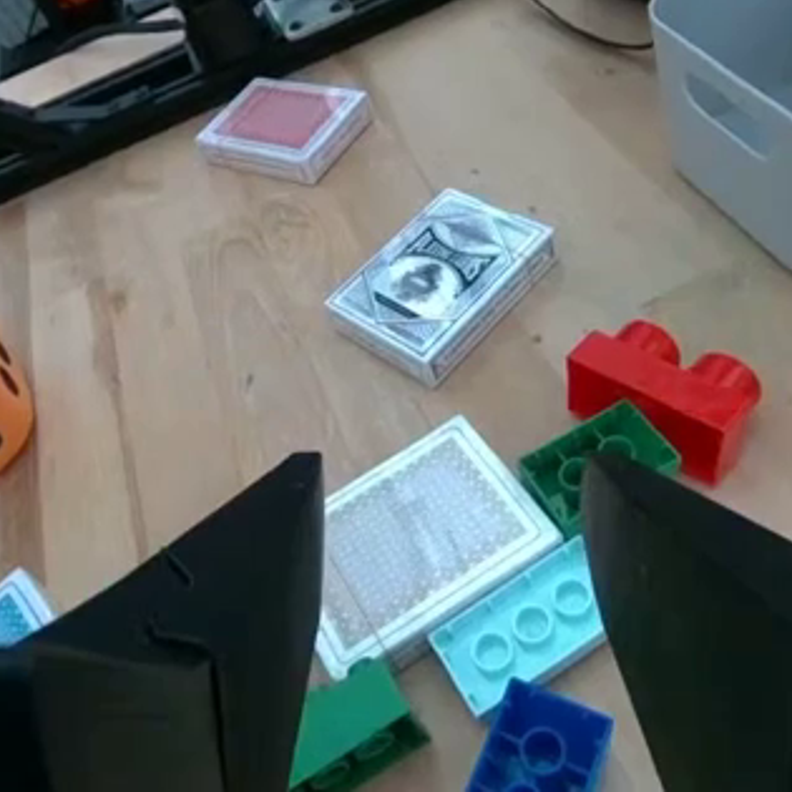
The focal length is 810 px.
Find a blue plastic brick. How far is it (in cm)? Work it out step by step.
Location: (529, 629)
Edges: (501, 587), (557, 673)
Apparent span = sqrt((557 - 501)^2 + (673 - 587)^2) = 103 px
Actual span: about 3.2 cm
Depth = focal length * actual span / apparent span = 810 * 3.2 / 103 = 25.2 cm
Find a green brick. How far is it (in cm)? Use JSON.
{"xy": [617, 431], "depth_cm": 29.9}
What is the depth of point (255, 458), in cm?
35.6
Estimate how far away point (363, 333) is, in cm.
36.5
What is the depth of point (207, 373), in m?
0.396
